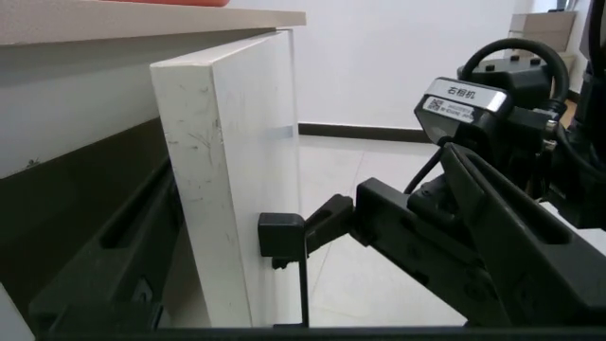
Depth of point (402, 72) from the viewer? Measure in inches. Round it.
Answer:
62 in
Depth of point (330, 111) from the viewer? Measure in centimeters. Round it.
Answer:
168 cm
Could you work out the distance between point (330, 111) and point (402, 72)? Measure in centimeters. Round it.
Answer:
41 cm
